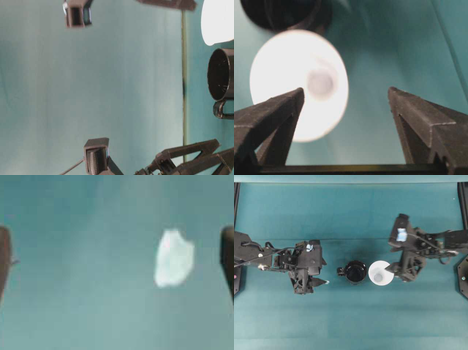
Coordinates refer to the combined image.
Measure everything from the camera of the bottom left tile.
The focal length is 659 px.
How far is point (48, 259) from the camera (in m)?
0.21
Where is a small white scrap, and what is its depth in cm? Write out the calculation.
Pixel: (174, 258)
Edge pixels: (172, 287), (177, 229)
Size in pixels = sqrt((177 - 172)**2 + (287 - 229)**2) = 58 px
Real size ~ 1.8 cm
Distance from the camera = focal length * real size / size in pixels = 659 * 1.8 / 58 = 20.5 cm
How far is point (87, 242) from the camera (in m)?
0.21
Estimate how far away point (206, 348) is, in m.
0.20
